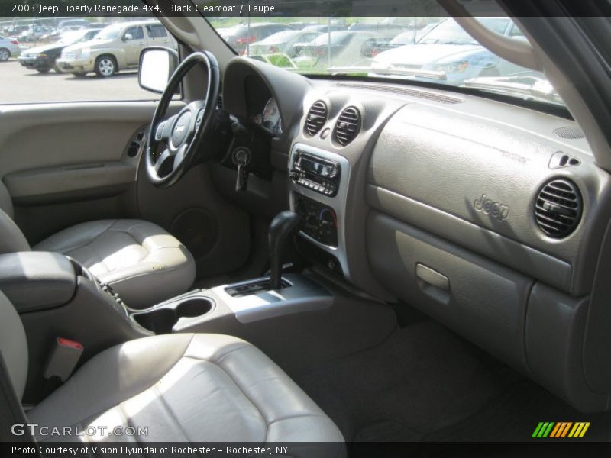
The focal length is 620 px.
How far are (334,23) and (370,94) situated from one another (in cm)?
48

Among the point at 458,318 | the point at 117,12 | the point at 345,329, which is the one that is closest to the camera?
the point at 458,318

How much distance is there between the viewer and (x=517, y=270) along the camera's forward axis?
4.93ft

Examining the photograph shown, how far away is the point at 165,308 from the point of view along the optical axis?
6.84 ft

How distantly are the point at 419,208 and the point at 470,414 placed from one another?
790 millimetres

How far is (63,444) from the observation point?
1293 mm

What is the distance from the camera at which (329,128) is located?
2.12 meters

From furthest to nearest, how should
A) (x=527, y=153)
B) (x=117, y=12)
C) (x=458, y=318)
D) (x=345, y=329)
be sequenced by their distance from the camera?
(x=117, y=12) → (x=345, y=329) → (x=458, y=318) → (x=527, y=153)

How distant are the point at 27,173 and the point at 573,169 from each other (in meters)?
2.32

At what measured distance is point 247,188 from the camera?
8.96 ft

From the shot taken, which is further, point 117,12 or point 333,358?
point 117,12

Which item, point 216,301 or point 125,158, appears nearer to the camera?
point 216,301

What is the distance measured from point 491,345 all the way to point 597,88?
812 millimetres

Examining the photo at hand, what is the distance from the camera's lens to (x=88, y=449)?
128cm

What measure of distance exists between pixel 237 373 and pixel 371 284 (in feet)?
2.51

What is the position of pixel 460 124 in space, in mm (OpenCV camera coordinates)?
(424, -287, 1698)

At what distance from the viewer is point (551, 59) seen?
1.08 m

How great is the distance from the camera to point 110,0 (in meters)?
2.61

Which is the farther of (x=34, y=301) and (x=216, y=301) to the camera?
(x=216, y=301)

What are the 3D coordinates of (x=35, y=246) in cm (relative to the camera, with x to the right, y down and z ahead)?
(-115, 7, 265)

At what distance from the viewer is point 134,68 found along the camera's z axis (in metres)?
3.12

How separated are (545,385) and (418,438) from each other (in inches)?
22.5

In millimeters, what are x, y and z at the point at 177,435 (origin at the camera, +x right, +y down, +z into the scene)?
(-272, 439, 1322)
